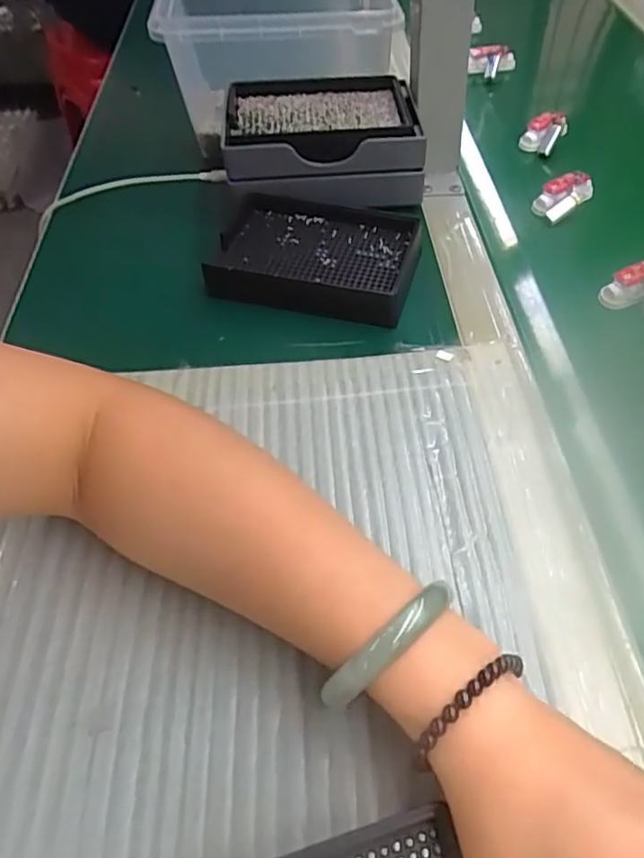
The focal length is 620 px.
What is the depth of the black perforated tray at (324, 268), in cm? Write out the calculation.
Opposite edges: (220, 242), (414, 274)
Actual size ≈ 14.3 cm
Size in the image = √((414 - 220)² + (274 - 242)²) = 197 px
Depth = focal length × actual size / size in the image = 620 × 14.3 / 197 = 45.0 cm
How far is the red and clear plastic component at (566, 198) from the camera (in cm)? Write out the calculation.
Opposite edges: (535, 214), (589, 175)
Actual size ≈ 5.7 cm
Size in the image = √((589 - 535)² + (214 - 175)²) = 67 px
Depth = focal length × actual size / size in the image = 620 × 5.7 / 67 = 52.7 cm
